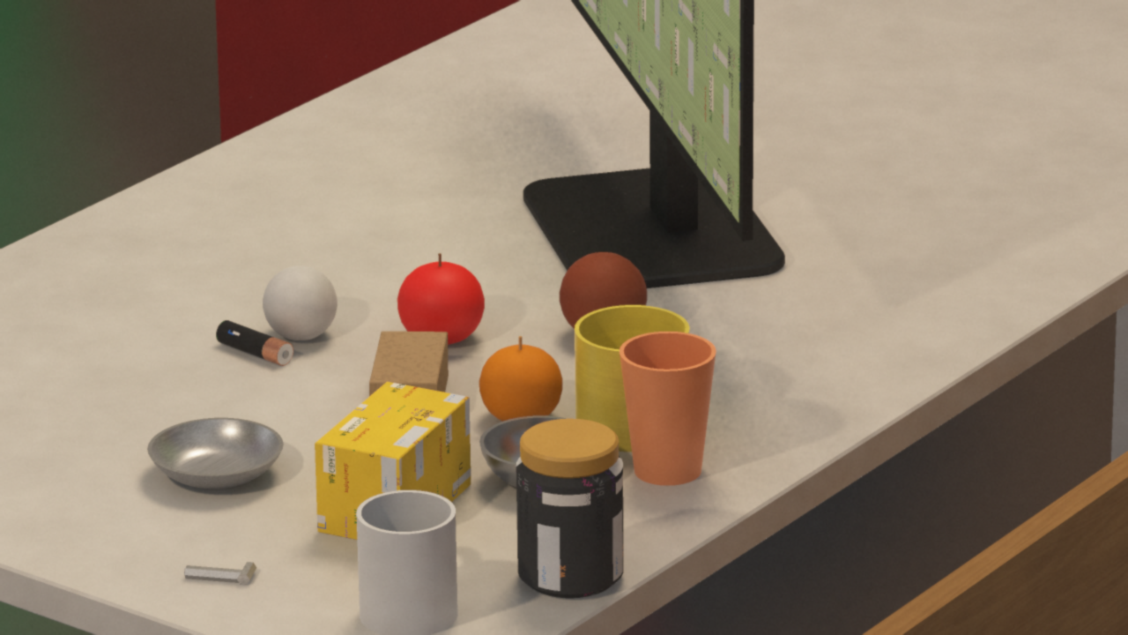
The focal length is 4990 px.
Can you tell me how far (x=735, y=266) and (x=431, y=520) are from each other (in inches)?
23.10

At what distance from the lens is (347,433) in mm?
3476

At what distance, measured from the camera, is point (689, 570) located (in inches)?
136.37

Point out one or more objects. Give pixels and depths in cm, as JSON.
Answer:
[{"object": "hex key", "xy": [221, 573], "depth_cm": 342.1}, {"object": "mug", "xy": [407, 563], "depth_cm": 332.3}]

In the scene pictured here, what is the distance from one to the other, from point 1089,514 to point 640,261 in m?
0.756

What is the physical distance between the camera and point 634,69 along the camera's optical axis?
12.995ft

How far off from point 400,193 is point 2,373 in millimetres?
450

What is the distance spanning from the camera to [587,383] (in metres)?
3.602

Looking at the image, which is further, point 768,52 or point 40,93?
point 40,93

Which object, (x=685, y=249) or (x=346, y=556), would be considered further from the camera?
(x=685, y=249)

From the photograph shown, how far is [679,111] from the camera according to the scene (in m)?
3.829

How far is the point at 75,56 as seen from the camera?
607.2cm

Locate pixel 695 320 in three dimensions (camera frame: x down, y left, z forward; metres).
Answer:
(0.002, -0.101, 3.820)

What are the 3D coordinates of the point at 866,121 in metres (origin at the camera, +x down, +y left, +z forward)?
(-0.165, -0.254, 4.194)

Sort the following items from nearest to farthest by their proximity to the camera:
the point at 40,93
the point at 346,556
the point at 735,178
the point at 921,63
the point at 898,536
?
the point at 346,556 → the point at 735,178 → the point at 921,63 → the point at 898,536 → the point at 40,93

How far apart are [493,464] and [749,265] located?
0.433m

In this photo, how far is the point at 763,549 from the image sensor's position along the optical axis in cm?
483.1

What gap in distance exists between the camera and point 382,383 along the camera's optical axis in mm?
3633
